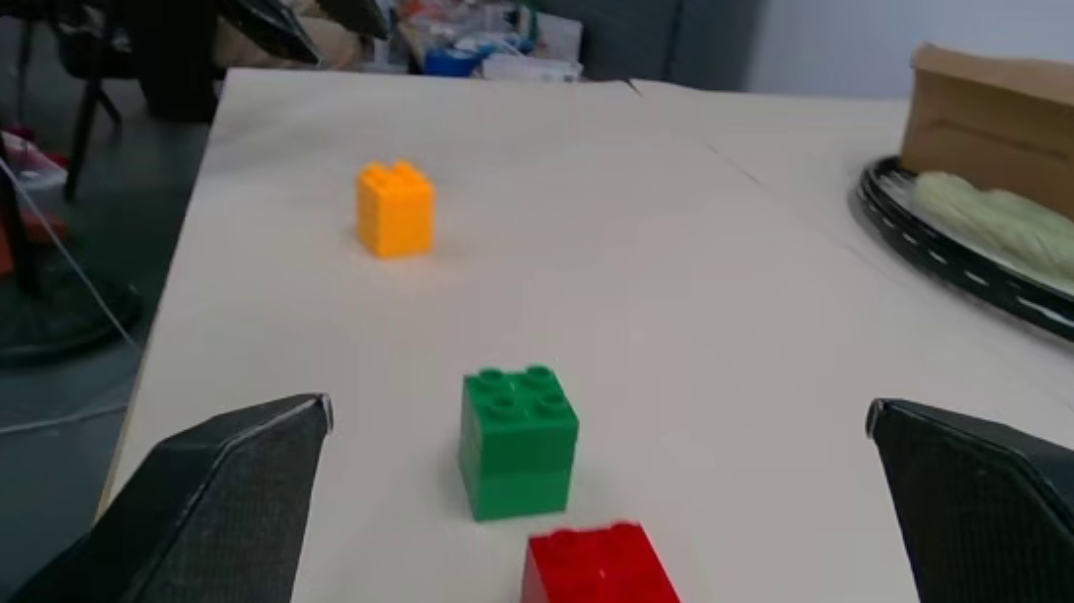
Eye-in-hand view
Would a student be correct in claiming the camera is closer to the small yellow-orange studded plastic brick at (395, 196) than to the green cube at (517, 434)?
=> no
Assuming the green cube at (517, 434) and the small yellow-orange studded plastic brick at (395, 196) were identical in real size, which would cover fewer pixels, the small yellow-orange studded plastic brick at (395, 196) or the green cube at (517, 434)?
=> the small yellow-orange studded plastic brick
